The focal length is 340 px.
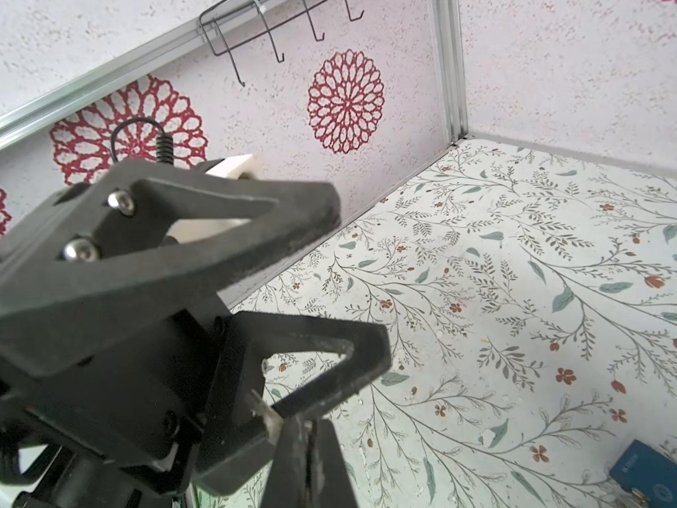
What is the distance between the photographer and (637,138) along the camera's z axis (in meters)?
0.548

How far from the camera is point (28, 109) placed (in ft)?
1.246

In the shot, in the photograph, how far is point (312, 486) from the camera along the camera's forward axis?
0.238ft

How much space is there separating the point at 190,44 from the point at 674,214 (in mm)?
653

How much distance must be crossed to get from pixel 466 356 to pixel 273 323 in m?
0.321

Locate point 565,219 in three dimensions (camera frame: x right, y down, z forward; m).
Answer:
(0.310, -0.045, 0.503)

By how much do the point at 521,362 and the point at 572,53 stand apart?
0.461 m

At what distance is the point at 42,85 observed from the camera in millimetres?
396

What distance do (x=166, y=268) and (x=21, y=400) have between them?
0.166 feet

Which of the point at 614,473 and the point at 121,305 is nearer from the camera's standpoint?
the point at 121,305

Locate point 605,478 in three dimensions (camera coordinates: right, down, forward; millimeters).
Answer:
(213, 169, 301)

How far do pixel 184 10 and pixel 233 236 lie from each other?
0.515 m

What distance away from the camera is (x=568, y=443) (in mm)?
324

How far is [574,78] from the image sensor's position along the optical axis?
0.569 meters

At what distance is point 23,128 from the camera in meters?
0.384

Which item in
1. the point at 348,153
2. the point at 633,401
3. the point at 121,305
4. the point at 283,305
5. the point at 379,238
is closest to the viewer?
the point at 121,305

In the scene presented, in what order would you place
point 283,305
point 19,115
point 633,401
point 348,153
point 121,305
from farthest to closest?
point 348,153
point 283,305
point 19,115
point 633,401
point 121,305

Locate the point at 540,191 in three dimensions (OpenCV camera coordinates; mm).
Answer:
(309, -92, 558)

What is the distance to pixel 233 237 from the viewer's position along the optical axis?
0.270ft

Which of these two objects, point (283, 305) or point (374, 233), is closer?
point (283, 305)

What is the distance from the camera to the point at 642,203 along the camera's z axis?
484 mm

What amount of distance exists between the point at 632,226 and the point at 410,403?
350mm

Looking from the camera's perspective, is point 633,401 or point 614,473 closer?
point 614,473
